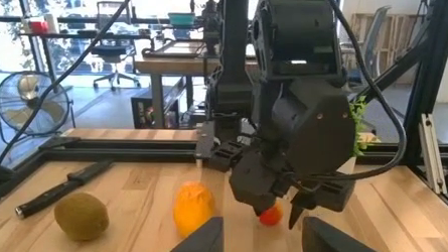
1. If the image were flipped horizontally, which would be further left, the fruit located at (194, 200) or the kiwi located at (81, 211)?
the fruit
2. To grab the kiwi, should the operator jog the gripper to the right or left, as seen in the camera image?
left
